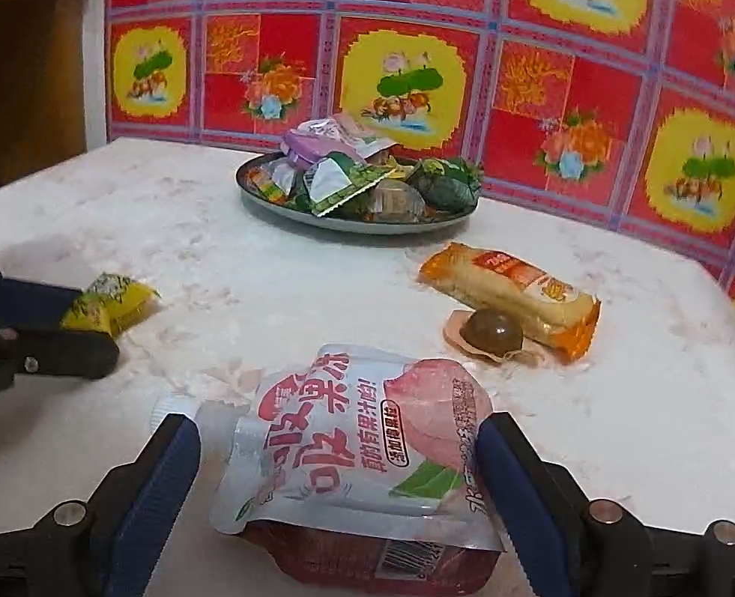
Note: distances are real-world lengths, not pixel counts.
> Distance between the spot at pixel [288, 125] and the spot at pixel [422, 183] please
approx. 21.0 cm
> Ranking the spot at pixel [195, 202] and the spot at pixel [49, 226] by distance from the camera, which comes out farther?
the spot at pixel [195, 202]
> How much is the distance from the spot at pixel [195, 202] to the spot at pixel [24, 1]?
approx. 43.4 cm
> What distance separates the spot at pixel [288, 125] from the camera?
approx. 43.7 cm
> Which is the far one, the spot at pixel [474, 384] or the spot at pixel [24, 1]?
the spot at pixel [24, 1]
